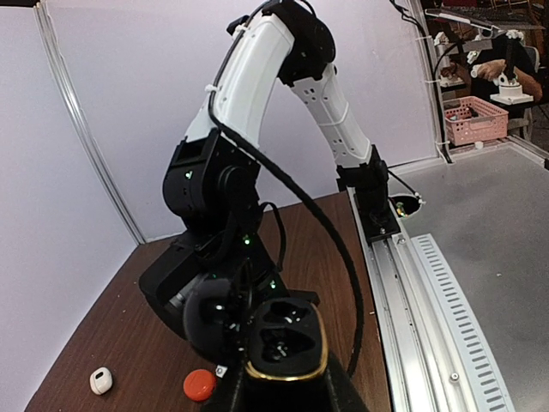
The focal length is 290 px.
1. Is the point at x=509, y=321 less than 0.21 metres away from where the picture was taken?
no
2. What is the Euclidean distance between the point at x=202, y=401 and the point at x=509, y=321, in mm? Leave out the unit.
418
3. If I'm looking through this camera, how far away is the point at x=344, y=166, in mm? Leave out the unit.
503
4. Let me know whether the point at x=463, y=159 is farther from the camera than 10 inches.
yes
